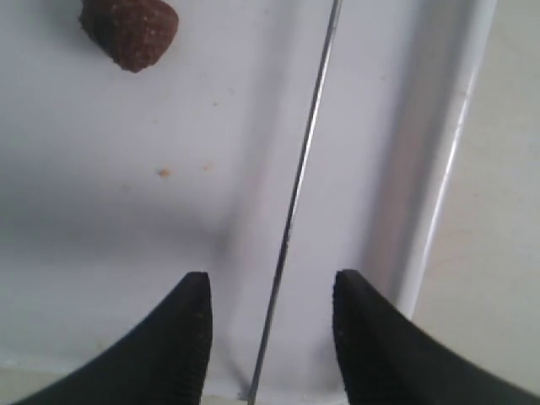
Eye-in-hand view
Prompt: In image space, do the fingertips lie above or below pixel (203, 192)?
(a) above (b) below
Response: b

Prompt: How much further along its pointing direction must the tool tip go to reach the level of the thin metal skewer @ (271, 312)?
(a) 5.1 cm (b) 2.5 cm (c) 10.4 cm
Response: b

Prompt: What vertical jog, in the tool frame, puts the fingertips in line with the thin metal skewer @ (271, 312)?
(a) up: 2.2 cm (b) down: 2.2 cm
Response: b

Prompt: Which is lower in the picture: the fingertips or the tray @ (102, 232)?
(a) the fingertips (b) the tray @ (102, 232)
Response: a

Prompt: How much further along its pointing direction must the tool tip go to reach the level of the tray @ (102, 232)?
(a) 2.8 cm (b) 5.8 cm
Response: a

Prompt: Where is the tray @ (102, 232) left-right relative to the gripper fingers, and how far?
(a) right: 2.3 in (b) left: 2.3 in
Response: b

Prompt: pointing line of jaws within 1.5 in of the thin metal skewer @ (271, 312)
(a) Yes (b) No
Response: a

